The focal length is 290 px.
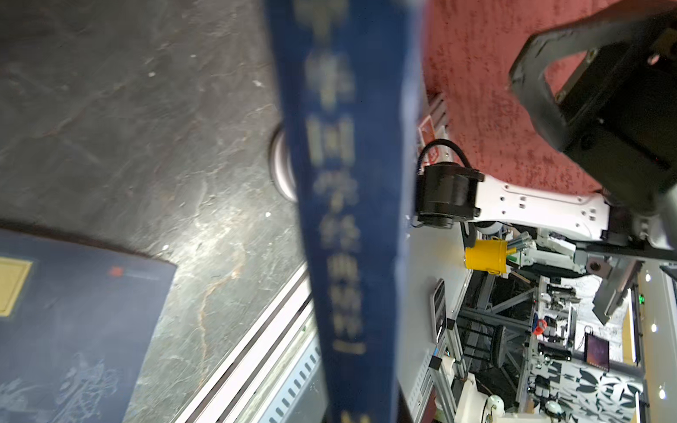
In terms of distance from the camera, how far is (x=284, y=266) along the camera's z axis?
34.7 centimetres

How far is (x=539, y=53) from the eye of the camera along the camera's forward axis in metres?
0.100

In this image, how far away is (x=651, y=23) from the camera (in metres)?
0.110

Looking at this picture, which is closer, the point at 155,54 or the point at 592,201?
the point at 155,54

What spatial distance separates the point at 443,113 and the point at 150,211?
61.2 cm

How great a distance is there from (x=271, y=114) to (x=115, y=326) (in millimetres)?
221

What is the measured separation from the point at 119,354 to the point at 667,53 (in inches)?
14.19

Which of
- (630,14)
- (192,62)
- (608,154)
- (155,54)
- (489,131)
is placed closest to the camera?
(630,14)

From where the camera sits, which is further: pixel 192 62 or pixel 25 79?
pixel 192 62

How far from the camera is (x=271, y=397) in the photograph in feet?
1.114

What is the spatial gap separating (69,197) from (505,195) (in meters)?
0.454

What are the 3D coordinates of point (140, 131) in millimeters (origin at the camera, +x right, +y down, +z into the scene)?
(-148, -56, 238)

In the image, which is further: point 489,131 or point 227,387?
point 489,131

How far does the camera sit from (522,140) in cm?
61.7

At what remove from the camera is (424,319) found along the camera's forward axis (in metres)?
0.657

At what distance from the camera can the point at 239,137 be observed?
0.980 feet

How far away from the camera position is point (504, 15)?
51.7cm

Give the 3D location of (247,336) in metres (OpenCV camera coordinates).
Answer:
(-0.094, 0.124, 0.315)

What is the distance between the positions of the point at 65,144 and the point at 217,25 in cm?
15.1

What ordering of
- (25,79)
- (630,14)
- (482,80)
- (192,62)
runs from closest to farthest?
(630,14)
(25,79)
(192,62)
(482,80)

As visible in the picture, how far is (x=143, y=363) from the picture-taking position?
236 mm

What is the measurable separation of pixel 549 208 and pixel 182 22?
468mm

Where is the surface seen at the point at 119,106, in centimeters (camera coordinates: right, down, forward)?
(-15.6, -7.0, 22.8)
